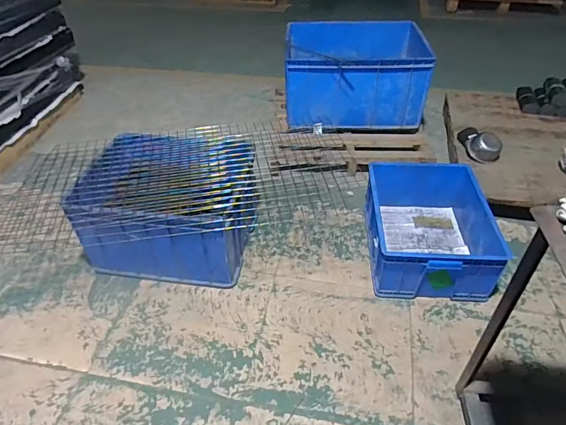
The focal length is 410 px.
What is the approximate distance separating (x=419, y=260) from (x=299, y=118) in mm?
1001

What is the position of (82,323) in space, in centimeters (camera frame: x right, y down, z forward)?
(-68.7, 38.1, 141.9)

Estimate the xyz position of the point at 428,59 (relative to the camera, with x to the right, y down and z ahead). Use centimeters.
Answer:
(68.1, -71.7, 194.1)

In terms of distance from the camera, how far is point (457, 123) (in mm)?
2130

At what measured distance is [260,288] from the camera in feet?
4.989

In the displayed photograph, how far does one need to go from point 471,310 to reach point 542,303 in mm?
250

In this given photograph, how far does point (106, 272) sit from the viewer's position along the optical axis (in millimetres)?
1593

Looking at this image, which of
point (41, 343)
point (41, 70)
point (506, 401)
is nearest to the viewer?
point (506, 401)

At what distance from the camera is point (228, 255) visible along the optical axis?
142.5 centimetres

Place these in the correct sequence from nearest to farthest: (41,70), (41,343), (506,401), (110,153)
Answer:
1. (506,401)
2. (41,343)
3. (110,153)
4. (41,70)

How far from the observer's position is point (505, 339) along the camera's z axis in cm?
131.8

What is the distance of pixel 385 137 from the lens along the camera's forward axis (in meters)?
2.085

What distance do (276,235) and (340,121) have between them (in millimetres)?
718

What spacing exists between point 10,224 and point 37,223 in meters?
0.118

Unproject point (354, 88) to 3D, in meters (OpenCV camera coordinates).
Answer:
(0.338, -0.587, 1.962)

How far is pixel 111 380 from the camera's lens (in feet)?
4.166

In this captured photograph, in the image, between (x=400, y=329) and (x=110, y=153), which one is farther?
(x=110, y=153)

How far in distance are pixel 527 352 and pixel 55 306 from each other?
1584 millimetres

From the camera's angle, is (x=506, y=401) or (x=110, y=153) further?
(x=110, y=153)

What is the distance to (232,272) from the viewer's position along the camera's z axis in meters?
1.496

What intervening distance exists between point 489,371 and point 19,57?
99.59 inches

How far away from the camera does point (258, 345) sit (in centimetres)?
134.2

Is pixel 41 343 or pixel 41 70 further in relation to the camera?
pixel 41 70
